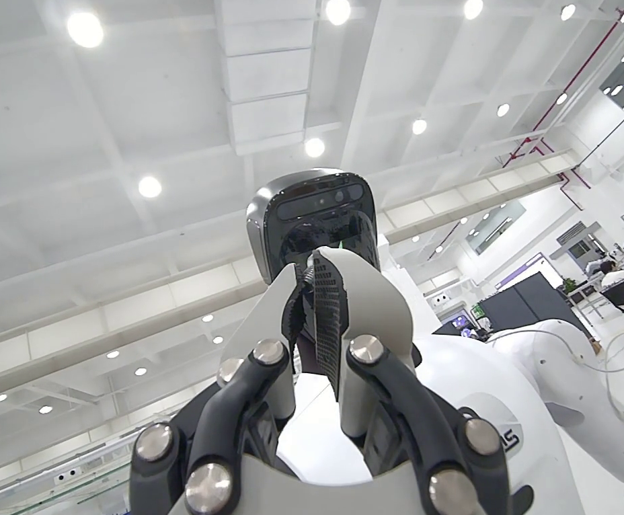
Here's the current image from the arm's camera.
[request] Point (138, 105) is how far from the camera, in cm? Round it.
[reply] 343 cm
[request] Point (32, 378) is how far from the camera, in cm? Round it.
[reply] 432 cm
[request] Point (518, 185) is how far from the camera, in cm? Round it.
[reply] 653 cm
